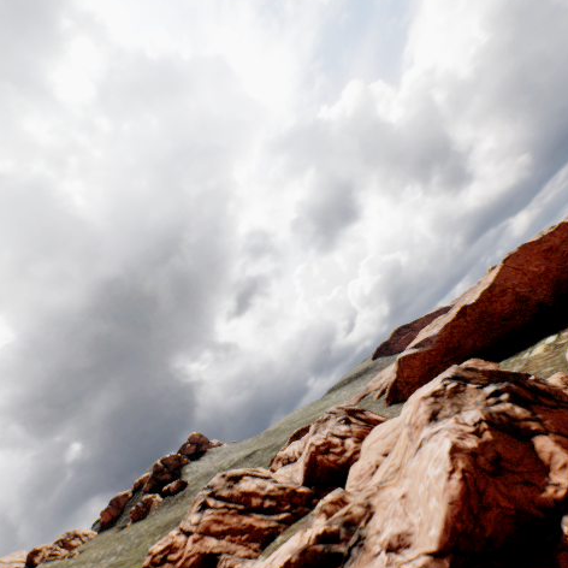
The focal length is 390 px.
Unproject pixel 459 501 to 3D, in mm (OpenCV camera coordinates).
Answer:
(6989, 8819, 15181)

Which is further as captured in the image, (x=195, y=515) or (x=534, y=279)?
(x=534, y=279)

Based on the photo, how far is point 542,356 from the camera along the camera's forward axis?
3975cm

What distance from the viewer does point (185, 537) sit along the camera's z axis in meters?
33.3

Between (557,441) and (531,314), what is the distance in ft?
140

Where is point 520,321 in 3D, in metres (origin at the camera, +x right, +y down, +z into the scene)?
(32.11, 5.62, 54.13)

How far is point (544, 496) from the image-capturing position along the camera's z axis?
49.7 ft

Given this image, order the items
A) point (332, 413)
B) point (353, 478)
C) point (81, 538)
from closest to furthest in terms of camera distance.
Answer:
point (353, 478), point (332, 413), point (81, 538)

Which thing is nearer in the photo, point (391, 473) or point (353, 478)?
point (391, 473)

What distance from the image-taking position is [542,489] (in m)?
15.5

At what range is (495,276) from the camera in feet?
178

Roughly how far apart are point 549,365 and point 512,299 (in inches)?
749

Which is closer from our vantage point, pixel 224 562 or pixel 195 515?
pixel 224 562

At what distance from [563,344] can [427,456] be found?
28978mm

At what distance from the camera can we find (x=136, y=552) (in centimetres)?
5064

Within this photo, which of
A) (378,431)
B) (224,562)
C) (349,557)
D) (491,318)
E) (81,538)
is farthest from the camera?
(81,538)

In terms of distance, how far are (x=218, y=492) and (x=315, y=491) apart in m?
9.68

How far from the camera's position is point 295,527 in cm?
3186

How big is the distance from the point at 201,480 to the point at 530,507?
71.2 meters

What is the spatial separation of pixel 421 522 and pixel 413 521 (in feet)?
3.53

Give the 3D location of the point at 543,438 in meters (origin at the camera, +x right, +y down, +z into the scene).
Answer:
(11.72, 7.15, 17.60)

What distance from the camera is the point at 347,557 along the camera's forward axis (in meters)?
20.5

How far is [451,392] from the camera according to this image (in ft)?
75.6
